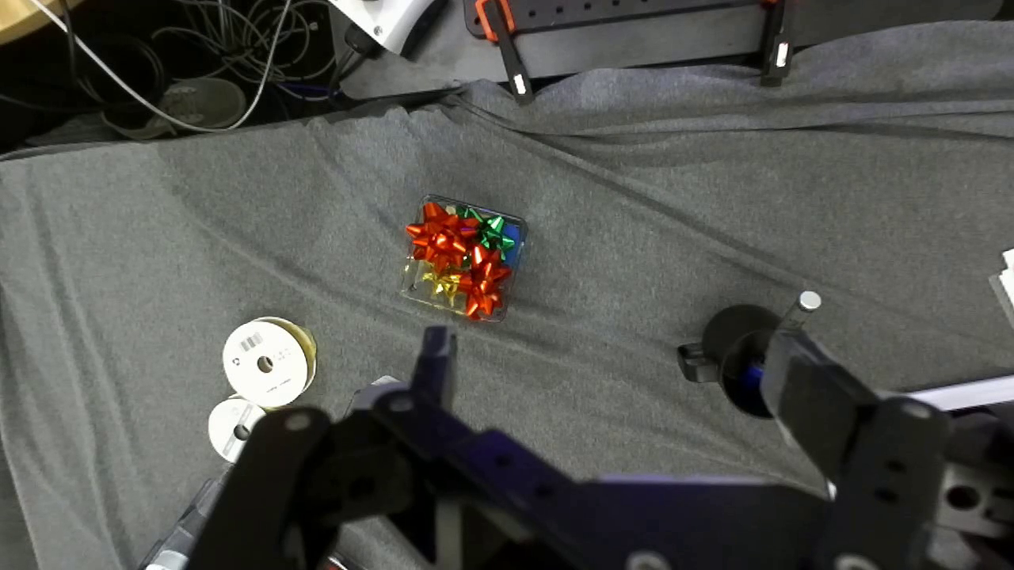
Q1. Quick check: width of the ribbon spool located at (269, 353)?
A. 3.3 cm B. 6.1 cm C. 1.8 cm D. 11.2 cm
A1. D.

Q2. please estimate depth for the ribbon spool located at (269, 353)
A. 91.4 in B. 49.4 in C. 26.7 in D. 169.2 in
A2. C.

